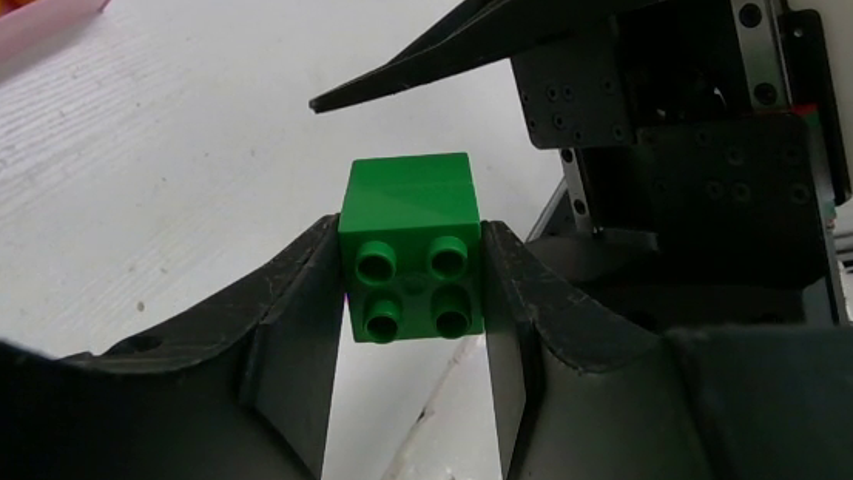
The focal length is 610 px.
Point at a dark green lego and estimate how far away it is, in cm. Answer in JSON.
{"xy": [407, 196], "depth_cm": 14.3}
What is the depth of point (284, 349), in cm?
8.8
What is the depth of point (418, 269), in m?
0.134
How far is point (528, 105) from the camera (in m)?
0.222
